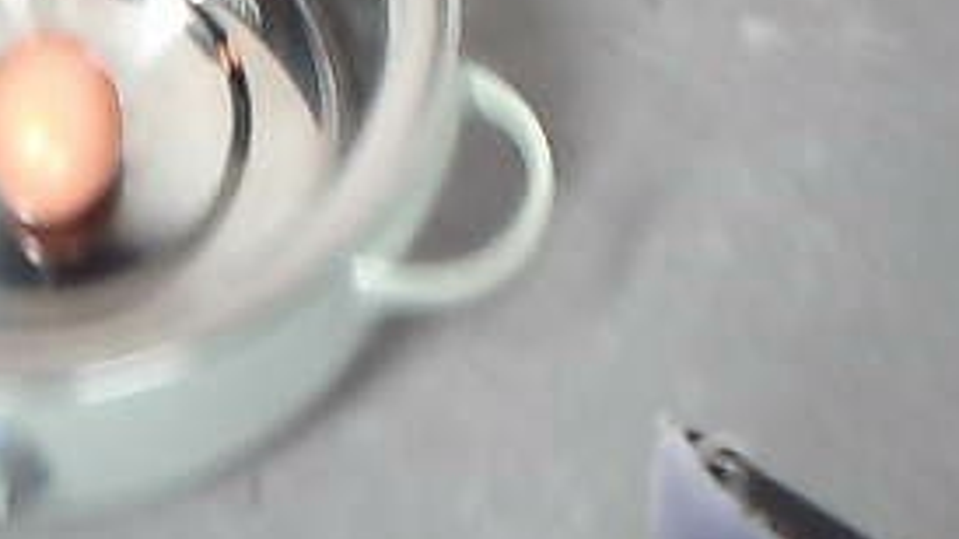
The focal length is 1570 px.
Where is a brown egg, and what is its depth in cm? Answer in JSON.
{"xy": [50, 131], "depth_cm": 45.2}
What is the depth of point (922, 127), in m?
0.56
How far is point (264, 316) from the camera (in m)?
0.38
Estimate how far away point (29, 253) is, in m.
0.49
